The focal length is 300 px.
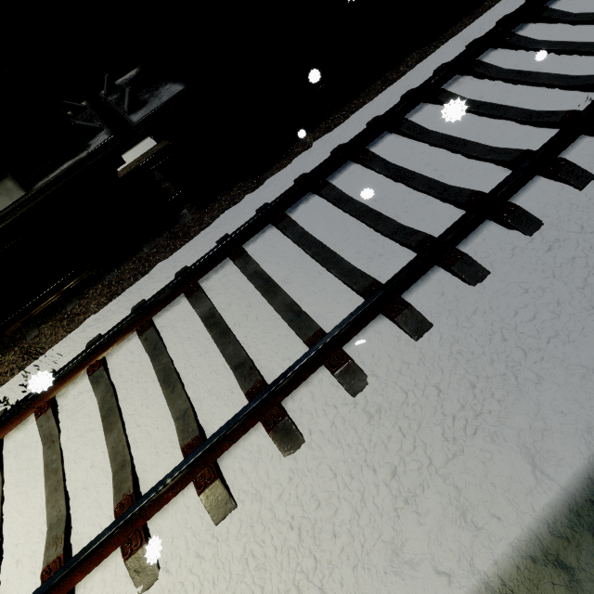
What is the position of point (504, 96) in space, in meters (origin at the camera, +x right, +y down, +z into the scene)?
(2.85, -2.76, 4.08)

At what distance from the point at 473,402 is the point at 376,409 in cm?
76

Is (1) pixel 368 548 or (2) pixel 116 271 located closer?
(1) pixel 368 548

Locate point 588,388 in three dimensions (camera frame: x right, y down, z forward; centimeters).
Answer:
(218, 68, 222)

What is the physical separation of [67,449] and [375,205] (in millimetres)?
4623

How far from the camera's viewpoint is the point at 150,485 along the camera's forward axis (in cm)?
280

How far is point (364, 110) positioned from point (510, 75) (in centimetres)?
211

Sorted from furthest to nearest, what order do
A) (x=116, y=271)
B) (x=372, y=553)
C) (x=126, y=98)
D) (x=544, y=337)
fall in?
(x=116, y=271)
(x=126, y=98)
(x=544, y=337)
(x=372, y=553)

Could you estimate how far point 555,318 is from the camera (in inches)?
98.3

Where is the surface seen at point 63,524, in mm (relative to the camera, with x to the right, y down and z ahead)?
(-2223, 2170, 2828)

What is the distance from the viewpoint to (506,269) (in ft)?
9.12

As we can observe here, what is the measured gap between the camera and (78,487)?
3.06m

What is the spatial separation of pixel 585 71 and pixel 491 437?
484 cm

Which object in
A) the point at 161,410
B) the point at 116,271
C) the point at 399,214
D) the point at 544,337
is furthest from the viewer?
the point at 116,271

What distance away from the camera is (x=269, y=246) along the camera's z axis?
3984mm

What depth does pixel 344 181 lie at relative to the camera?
4211mm

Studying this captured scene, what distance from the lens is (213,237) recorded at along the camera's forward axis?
15.2ft

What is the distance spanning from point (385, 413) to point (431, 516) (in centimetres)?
73

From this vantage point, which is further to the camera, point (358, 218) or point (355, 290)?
point (358, 218)

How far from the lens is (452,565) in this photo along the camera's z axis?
1.97m

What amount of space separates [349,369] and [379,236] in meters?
1.69

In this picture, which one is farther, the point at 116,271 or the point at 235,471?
the point at 116,271

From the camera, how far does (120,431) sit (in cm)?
320
